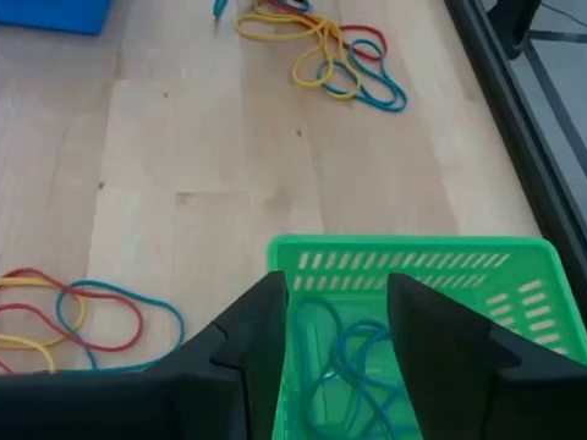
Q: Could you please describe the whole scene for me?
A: A green plastic basket with slotted sides sits on a pale wooden surface, with teal cord inside it. Loose red, yellow and teal cords lie in tangled groups on the wood, and part of a blue object shows at the upper left. Two dark gripper fingers reach in from the bottom of the view.
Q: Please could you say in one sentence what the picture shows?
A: The picture shows a dark two-fingered gripper over a wooden table with a slotted plastic basket and several tangles of colourful cord.
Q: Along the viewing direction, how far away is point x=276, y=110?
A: 30.0 centimetres
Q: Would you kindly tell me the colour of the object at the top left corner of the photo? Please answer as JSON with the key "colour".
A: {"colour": "blue"}
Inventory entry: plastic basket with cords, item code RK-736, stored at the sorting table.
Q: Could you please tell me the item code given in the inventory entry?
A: The item code is RK-736.
